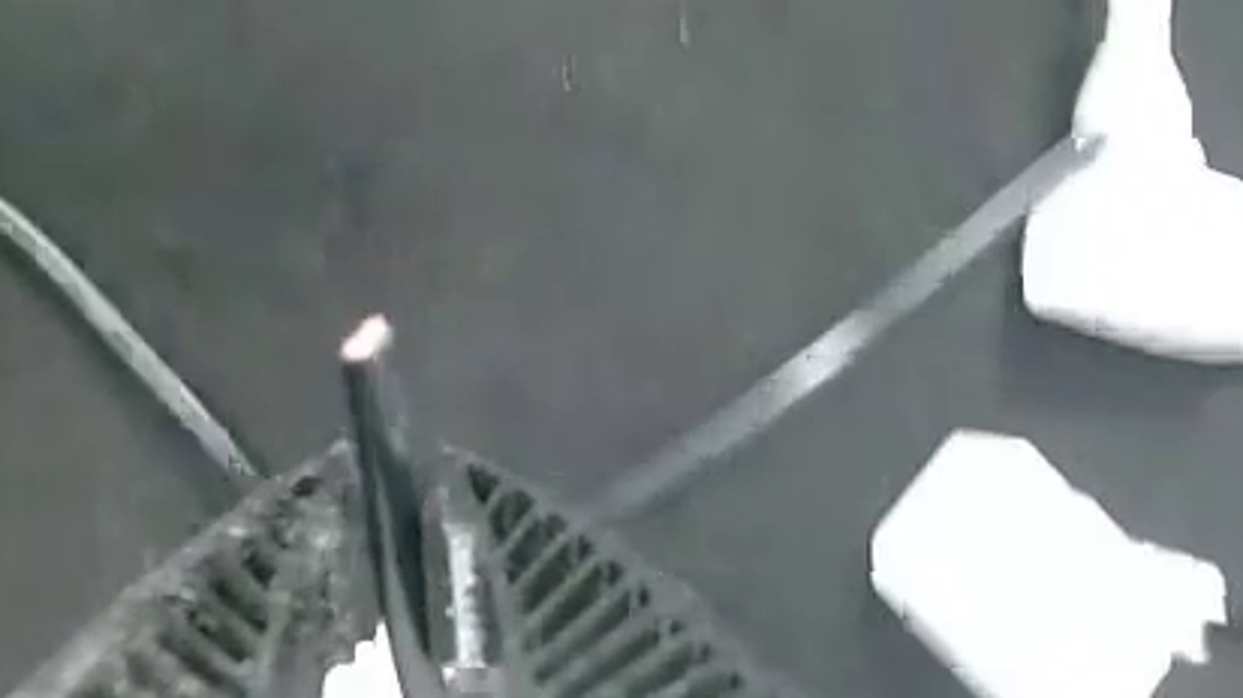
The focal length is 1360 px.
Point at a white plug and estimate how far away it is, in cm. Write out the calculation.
Position in the image: (1054, 615)
Endpoints: (897, 502), (1159, 678)
Size in the image = sqrt((1159 - 897)^2 + (678 - 502)^2) = 316 px
Real size ≈ 5.4 cm
Distance from the camera = focal length * real size / size in the image = 1360 * 5.4 / 316 = 23.2 cm
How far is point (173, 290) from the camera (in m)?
0.215
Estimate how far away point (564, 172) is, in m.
0.232
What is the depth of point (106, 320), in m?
0.212
